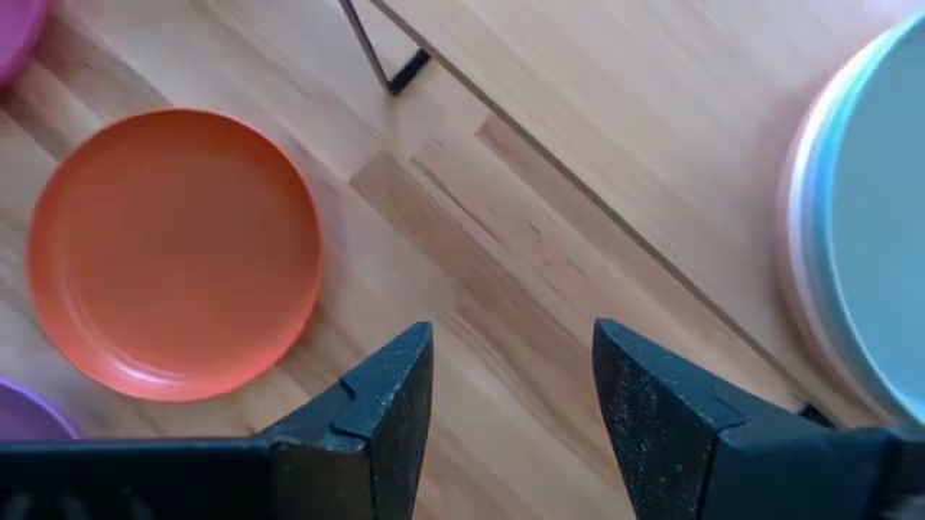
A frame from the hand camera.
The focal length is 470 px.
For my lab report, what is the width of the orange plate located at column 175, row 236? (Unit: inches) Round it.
8 in
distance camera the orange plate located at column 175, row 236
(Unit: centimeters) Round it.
34 cm
